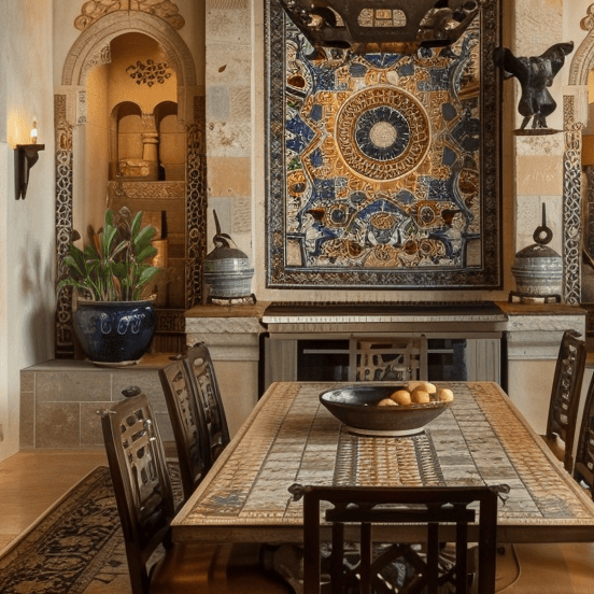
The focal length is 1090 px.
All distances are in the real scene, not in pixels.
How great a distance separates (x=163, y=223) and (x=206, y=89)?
55.9 inches

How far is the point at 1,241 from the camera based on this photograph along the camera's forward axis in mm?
6755

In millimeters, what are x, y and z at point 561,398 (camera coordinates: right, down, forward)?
(1106, 426, 4531)

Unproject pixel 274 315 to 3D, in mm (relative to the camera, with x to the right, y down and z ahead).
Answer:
(-137, 116, 6971)

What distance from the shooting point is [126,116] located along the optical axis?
8.90 metres

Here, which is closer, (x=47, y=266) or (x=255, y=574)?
(x=255, y=574)

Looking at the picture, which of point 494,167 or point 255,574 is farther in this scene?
point 494,167

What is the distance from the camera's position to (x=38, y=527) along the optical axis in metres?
5.49

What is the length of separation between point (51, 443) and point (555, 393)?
3815mm

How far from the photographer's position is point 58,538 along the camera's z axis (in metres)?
5.32

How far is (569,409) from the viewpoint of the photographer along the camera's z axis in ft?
14.2

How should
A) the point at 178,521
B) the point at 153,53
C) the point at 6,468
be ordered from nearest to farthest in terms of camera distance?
the point at 178,521 < the point at 6,468 < the point at 153,53

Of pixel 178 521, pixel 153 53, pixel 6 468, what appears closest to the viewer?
pixel 178 521

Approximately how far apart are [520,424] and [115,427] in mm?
1595

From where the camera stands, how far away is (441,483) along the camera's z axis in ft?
10.3

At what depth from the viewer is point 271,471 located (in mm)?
3345

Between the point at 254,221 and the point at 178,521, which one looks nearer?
the point at 178,521

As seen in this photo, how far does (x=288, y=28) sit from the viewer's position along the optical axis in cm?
750

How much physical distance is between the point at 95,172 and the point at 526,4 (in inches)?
139

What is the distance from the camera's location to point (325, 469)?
11.0ft

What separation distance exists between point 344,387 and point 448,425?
1.68ft

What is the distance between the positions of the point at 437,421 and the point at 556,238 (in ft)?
11.3

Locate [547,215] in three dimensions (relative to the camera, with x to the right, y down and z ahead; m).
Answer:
(1.68, -0.54, 7.18)
